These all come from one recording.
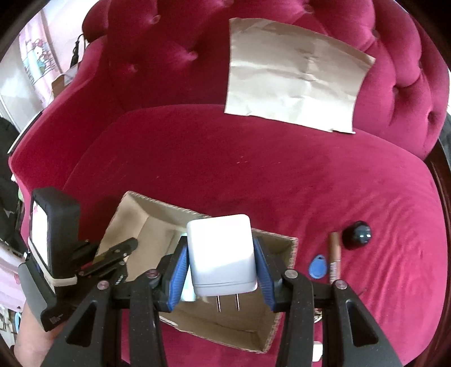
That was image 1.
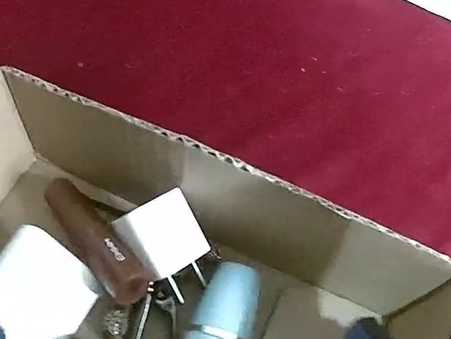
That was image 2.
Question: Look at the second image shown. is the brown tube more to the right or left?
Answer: Left.

